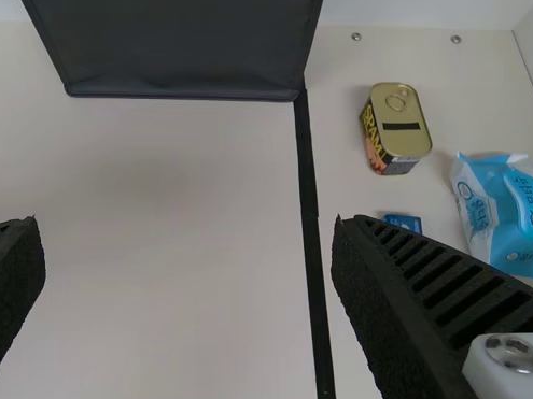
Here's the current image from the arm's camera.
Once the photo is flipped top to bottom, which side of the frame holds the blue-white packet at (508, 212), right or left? right
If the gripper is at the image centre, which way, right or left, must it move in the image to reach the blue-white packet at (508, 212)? right
